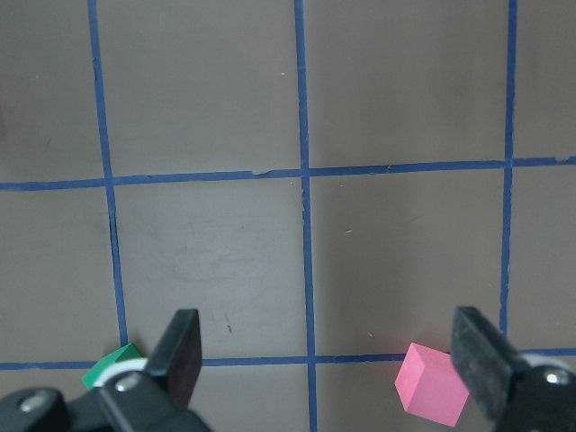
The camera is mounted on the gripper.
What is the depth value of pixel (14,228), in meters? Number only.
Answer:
0.518
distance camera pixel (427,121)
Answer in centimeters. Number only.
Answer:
48.8
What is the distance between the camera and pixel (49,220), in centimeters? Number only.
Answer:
51.6
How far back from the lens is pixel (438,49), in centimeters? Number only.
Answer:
47.7
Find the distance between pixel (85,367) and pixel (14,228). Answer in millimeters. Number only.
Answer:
197
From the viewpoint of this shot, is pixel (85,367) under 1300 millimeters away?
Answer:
Yes.
